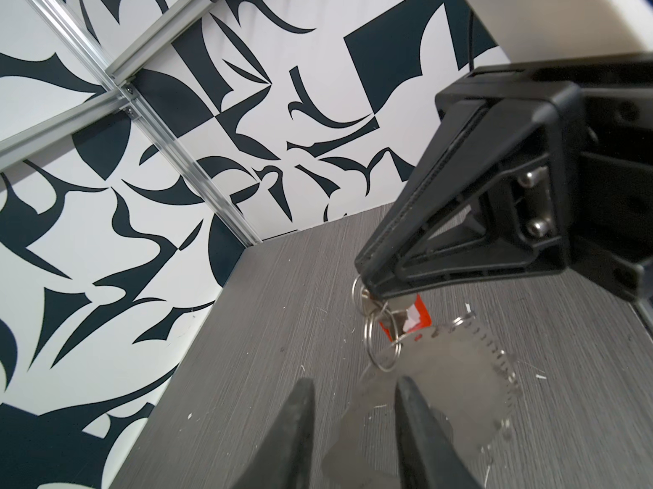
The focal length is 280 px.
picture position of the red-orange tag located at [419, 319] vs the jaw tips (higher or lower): higher
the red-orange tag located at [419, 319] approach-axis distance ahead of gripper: 3.8 centimetres
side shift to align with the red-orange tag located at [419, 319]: right by 3.2 centimetres
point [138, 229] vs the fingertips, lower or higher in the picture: higher
